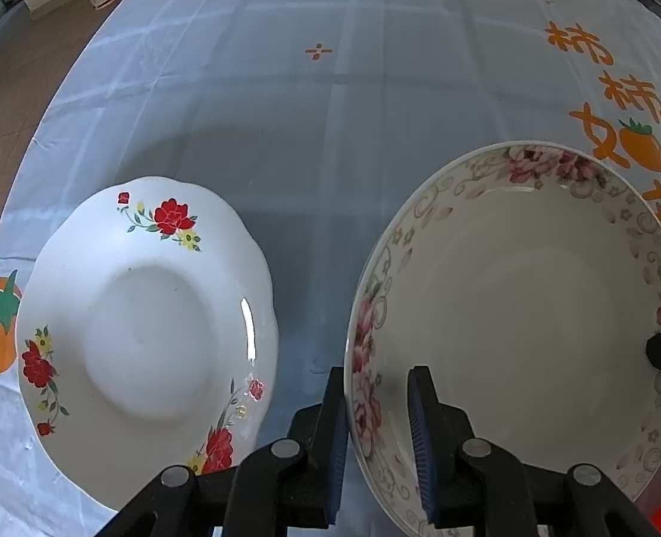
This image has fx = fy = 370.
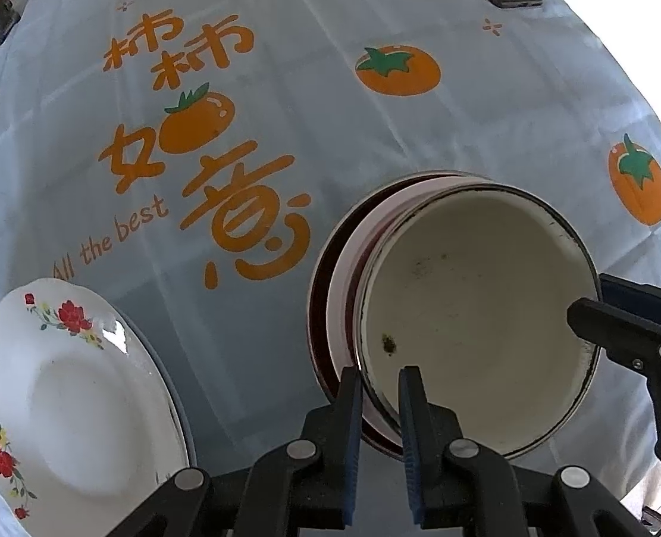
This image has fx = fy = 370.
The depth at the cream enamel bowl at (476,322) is 16.1 cm.
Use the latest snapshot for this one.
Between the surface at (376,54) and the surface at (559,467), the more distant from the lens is the surface at (376,54).
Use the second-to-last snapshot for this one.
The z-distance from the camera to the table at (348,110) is 22.3 cm.
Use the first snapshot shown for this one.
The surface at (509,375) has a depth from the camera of 13.2 cm.
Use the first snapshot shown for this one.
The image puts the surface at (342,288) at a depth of 18.7 cm.
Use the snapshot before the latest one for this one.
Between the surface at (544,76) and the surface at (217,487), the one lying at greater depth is the surface at (544,76).
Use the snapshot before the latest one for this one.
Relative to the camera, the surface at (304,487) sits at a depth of 6.7 cm.
